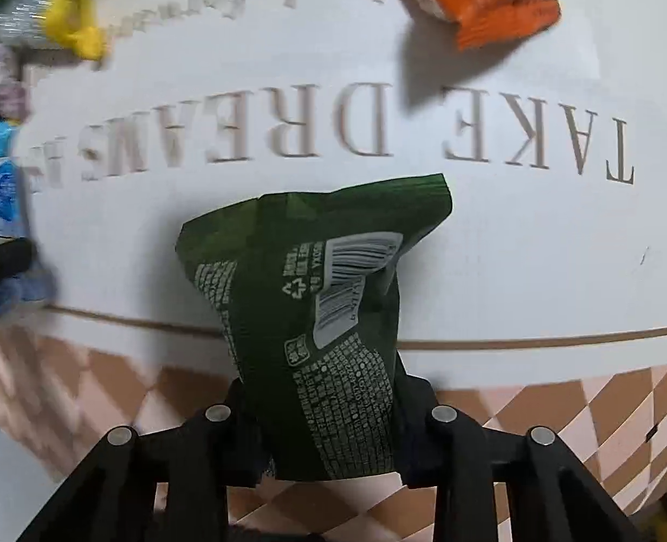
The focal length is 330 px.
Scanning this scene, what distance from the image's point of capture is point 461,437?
0.220 ft

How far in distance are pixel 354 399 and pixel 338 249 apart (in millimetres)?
39

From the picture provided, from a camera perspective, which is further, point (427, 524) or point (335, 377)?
point (427, 524)

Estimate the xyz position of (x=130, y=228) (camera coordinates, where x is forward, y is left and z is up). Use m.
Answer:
(0.141, 0.099, 0.020)

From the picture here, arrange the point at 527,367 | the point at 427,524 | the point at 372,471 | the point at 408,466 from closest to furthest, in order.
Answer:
the point at 408,466
the point at 372,471
the point at 527,367
the point at 427,524

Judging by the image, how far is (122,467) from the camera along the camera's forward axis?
55 millimetres

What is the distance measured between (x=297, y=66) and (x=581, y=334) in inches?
7.00

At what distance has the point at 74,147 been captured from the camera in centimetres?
13.2

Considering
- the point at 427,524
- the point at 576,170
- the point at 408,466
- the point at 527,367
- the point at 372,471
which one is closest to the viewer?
the point at 408,466

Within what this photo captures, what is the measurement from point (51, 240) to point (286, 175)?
15.6cm

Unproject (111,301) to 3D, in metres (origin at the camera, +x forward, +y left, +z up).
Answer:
(0.154, 0.121, -0.017)

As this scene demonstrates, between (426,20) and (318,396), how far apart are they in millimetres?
138

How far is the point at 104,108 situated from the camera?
0.125m

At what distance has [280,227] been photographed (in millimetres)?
76

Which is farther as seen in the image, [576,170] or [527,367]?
[527,367]

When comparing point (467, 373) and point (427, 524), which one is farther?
point (427, 524)

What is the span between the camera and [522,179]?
11.6 centimetres

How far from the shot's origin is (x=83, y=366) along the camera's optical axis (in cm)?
17.2

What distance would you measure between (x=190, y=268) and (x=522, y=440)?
0.313 ft

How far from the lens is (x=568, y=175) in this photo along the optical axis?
0.112 m

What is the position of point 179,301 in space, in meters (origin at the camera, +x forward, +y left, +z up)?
(0.148, 0.074, -0.015)

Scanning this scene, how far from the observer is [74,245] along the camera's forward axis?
0.148 m

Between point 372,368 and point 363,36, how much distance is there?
119mm
